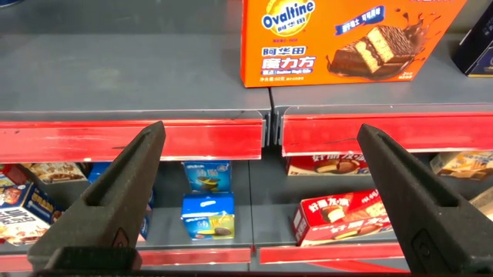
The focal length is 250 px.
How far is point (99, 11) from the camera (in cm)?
34.1
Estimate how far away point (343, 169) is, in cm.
62.4
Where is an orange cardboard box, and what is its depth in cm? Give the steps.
Location: (339, 38)
Endpoints: (242, 43), (437, 43)
Span in the image = 437 - 242 = 195 px
True span ≈ 17.5 cm
Distance = focal length × true span / span in the image = 250 × 17.5 / 195 = 22.4 cm
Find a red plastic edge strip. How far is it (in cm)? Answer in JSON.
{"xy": [208, 138], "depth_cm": 23.5}
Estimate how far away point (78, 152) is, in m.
0.235
